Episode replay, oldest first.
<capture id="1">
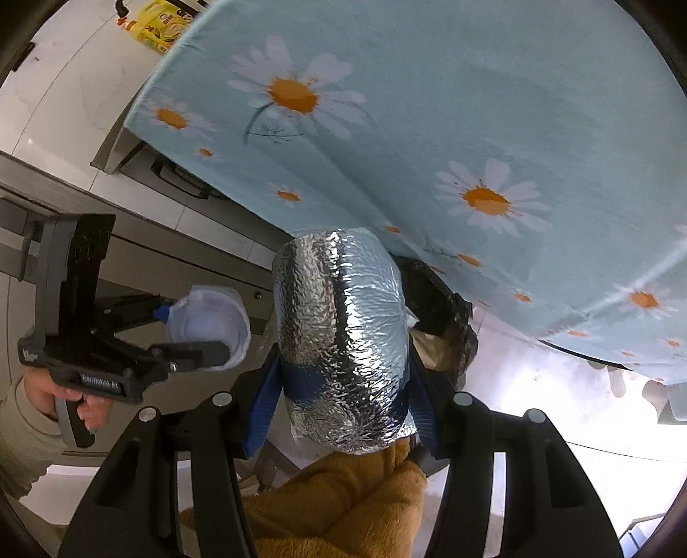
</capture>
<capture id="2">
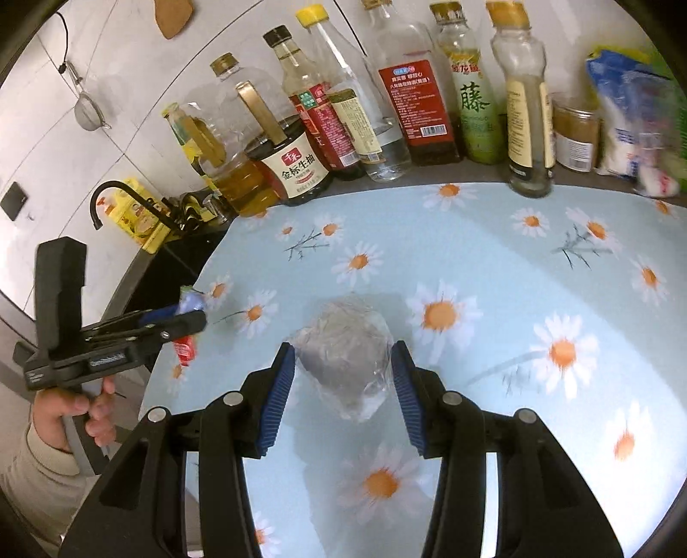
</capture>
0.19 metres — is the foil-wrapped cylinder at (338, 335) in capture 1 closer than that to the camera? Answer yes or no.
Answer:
yes
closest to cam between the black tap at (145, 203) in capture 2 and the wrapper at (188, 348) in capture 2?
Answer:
wrapper
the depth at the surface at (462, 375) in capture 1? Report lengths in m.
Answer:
0.273
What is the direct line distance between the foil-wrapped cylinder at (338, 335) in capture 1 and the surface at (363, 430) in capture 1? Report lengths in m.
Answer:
0.037
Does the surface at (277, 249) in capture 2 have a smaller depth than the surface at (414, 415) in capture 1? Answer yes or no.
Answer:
no
